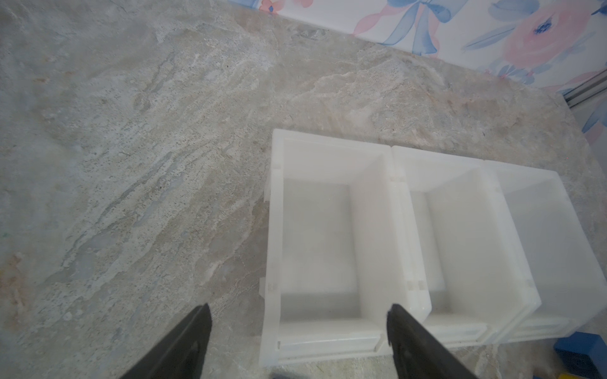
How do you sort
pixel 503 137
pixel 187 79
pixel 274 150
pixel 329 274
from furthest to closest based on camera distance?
pixel 503 137 → pixel 187 79 → pixel 329 274 → pixel 274 150

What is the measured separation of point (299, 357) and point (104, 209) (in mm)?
220

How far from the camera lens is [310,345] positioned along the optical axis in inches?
6.68

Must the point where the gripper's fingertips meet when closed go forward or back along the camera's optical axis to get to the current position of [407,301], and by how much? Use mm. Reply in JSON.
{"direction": "forward", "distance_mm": 70}

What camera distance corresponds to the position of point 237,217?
232 mm

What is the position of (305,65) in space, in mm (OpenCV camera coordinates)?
(9, -187, 336)

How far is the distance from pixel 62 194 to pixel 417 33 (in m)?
0.57

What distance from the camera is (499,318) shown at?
208 millimetres

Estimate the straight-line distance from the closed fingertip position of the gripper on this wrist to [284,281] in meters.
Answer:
0.13

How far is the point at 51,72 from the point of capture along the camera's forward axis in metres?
0.24

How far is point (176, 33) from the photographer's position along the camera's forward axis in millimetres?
298

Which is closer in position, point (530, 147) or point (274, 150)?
point (274, 150)

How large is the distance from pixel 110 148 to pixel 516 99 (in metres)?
0.70

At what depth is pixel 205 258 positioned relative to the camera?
21.2cm

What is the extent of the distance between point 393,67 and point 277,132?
319 millimetres

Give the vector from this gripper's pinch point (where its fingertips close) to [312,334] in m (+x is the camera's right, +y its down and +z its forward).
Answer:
(0.010, 0.059, 0.079)

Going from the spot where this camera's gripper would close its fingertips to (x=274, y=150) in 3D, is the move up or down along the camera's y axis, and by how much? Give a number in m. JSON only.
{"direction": "up", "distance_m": 0.084}

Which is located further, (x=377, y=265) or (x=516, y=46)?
(x=516, y=46)

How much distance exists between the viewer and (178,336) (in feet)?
0.24

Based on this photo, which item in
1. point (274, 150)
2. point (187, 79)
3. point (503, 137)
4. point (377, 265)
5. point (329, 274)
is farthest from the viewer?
point (503, 137)

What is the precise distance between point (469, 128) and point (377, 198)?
0.30 meters

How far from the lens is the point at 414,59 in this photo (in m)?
0.41

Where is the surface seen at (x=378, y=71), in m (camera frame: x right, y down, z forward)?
(0.138, -0.197, 0.372)

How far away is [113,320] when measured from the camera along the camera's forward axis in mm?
180

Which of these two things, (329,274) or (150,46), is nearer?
(329,274)

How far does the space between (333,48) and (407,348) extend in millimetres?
406

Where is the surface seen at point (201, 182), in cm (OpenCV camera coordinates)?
(-10.8, -0.9, 23.6)
